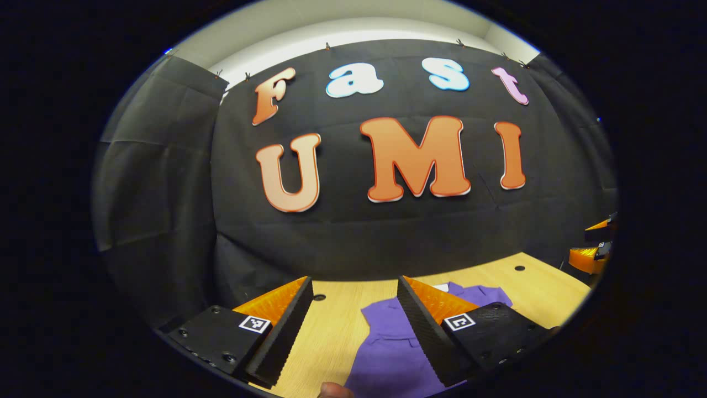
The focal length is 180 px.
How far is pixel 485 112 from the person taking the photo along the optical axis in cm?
43.3

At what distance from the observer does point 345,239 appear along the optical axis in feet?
2.292

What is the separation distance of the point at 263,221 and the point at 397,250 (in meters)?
0.609

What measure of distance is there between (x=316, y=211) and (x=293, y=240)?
0.630 feet

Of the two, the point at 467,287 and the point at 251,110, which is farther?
the point at 251,110

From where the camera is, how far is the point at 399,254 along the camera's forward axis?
27.01 inches

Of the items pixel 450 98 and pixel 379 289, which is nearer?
pixel 450 98

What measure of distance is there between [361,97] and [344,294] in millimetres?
904

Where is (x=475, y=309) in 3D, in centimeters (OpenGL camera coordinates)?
(6.7, -6.6, -6.2)

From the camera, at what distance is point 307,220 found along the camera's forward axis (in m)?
0.704

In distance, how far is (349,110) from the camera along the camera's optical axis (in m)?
0.598

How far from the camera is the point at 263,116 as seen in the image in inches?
25.85

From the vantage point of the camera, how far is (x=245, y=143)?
688 mm

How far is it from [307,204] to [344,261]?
12.51 inches

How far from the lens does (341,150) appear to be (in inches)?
24.74

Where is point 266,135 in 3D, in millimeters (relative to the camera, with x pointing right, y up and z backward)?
(-390, 346, -667)

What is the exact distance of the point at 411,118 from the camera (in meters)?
0.557

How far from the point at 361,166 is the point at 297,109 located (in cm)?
40.3

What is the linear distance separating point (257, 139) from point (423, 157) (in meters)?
0.715

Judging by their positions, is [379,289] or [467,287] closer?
[467,287]

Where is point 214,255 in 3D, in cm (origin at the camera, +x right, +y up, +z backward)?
(-76.1, -31.5, -70.0)
